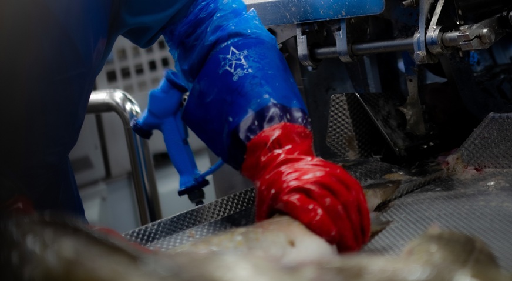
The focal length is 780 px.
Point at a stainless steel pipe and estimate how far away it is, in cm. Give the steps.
Pixel: (134, 149)
Edge pixels: (109, 89), (157, 218)
Span in pixels = sqrt((157 - 109)^2 + (218 - 89)^2) = 138 px
Actual span: about 31.9 cm
Depth = focal length * actual span / span in pixels = 780 * 31.9 / 138 = 180.3 cm
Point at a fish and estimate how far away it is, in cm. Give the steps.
Pixel: (287, 235)
Edge pixels: (171, 251), (398, 186)
Span in pixels = sqrt((398 - 171)^2 + (251 - 186)^2) = 236 px
Actual span: about 29.0 cm
Depth = focal length * actual span / span in pixels = 780 * 29.0 / 236 = 95.8 cm
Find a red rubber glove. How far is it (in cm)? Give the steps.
Pixel: (306, 186)
Edge pixels: (252, 139), (367, 240)
Span in pixels = sqrt((367 - 252)^2 + (240 - 139)^2) = 153 px
Actual span: about 20.2 cm
Depth = focal length * actual span / span in pixels = 780 * 20.2 / 153 = 103.0 cm
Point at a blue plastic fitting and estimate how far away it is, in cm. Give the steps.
Pixel: (174, 133)
Edge pixels: (158, 86), (198, 204)
Span in pixels = sqrt((198 - 158)^2 + (204 - 86)^2) = 125 px
Actual span: about 25.0 cm
Depth = focal length * actual span / span in pixels = 780 * 25.0 / 125 = 156.0 cm
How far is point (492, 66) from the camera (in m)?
1.45
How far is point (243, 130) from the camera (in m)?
1.18
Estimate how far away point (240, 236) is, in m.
0.96
